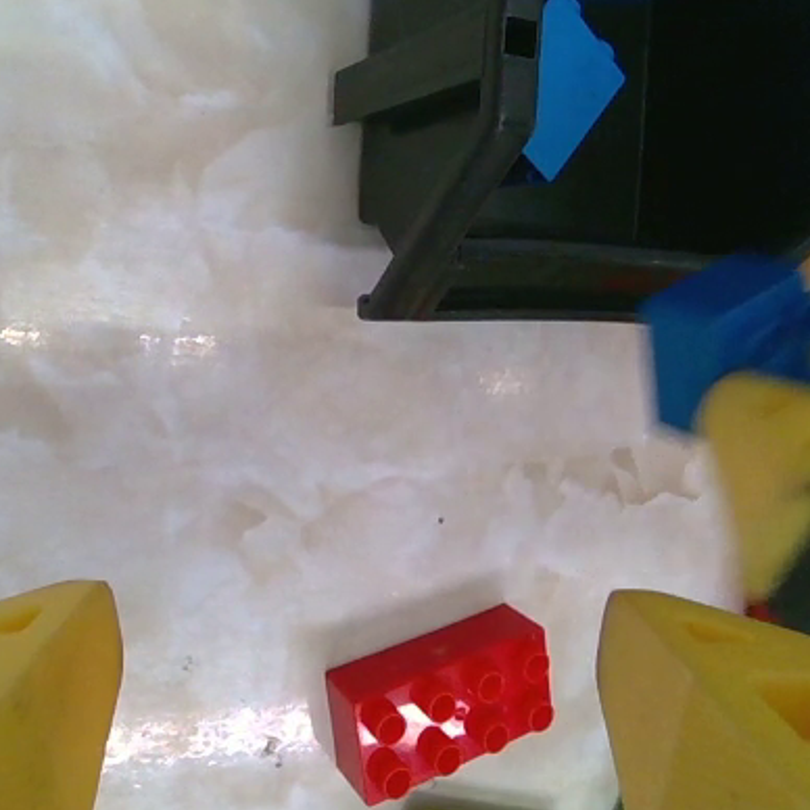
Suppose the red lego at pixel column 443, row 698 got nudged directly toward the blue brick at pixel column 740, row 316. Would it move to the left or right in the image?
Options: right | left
right
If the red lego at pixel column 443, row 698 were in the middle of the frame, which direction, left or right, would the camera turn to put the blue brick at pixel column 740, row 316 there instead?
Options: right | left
right
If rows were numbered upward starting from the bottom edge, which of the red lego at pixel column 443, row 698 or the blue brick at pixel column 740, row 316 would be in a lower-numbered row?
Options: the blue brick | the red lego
the red lego
